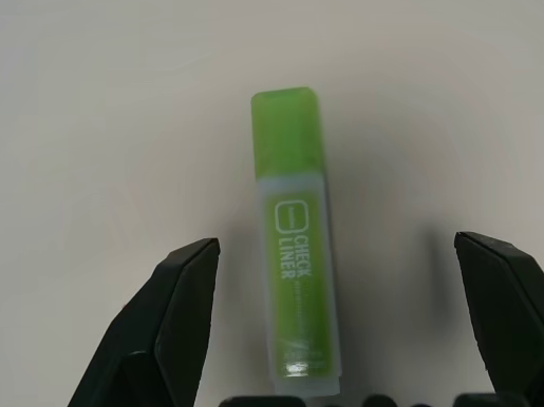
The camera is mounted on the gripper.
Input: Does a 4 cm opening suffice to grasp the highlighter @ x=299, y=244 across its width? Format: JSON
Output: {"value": true}
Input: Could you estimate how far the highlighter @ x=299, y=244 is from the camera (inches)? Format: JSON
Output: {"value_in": 5.7}
